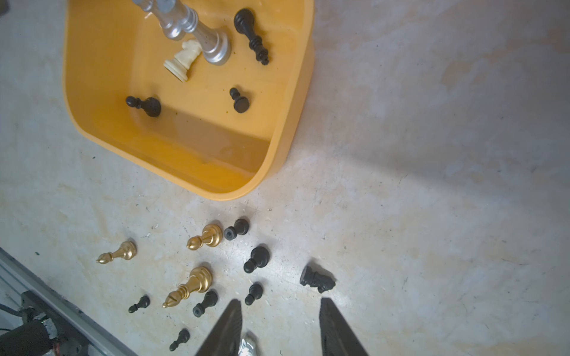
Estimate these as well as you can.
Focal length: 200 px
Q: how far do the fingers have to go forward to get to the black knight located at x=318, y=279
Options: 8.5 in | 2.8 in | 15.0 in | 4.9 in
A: 2.8 in
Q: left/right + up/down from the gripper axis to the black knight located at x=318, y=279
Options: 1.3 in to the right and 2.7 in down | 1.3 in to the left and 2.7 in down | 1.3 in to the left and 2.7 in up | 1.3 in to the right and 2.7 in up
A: 1.3 in to the right and 2.7 in down
